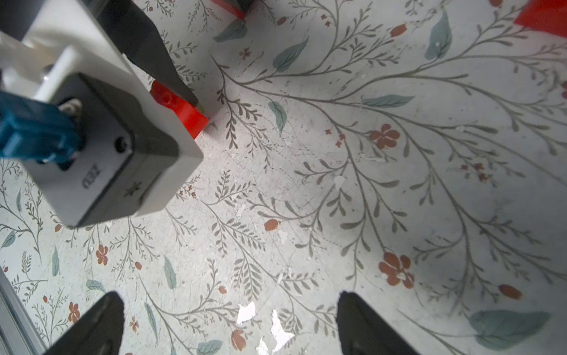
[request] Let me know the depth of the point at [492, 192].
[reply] 17.3 centimeters.
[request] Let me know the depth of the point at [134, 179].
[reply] 7.2 centimeters.
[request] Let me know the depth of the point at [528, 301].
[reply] 16.5 centimeters.
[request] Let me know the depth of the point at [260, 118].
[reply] 21.3 centimeters.
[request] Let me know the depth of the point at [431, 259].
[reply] 17.7 centimeters.
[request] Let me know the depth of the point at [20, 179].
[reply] 29.0 centimeters.
